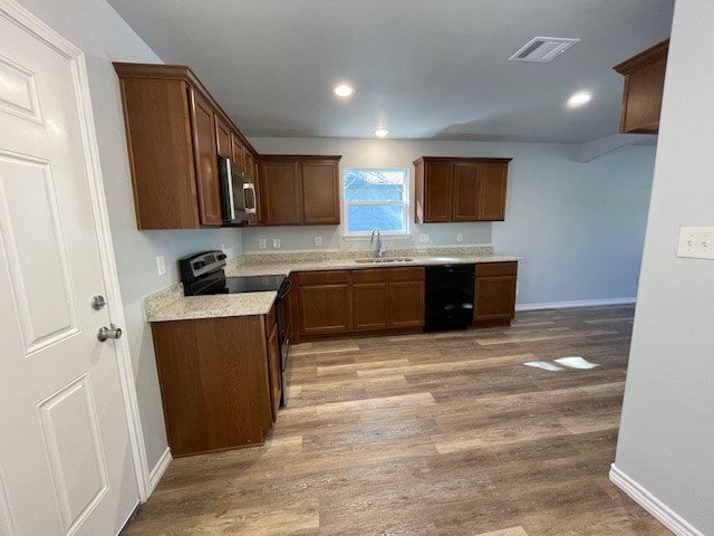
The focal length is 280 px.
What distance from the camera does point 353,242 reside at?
13.1 feet

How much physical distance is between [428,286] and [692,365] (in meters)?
2.42

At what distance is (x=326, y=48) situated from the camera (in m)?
1.80

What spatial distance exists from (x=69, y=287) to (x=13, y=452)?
0.56 metres

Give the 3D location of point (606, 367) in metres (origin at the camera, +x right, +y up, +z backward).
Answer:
(2.40, -0.96, -2.72)

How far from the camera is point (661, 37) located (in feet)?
5.78

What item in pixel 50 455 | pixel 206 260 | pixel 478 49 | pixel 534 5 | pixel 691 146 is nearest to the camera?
pixel 50 455

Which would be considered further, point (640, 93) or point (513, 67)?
point (513, 67)

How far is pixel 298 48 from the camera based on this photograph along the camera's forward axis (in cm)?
180

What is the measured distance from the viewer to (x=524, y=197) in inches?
167

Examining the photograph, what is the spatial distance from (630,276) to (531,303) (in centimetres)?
183

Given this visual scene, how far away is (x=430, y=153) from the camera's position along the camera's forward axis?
3988 millimetres

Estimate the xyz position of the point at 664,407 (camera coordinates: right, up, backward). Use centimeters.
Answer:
(143, -65, -132)

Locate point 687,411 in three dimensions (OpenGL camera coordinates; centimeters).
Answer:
(144, -62, -123)

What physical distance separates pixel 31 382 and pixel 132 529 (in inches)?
37.9

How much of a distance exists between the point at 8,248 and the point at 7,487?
0.72 m

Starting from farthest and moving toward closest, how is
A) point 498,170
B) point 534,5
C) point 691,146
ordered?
point 498,170, point 534,5, point 691,146

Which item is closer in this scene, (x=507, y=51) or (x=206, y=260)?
(x=507, y=51)

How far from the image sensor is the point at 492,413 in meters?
2.11

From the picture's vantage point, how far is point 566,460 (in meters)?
1.68

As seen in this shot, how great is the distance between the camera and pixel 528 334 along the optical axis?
354 centimetres

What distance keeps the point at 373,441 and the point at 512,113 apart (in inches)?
133

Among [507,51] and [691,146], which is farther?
[507,51]
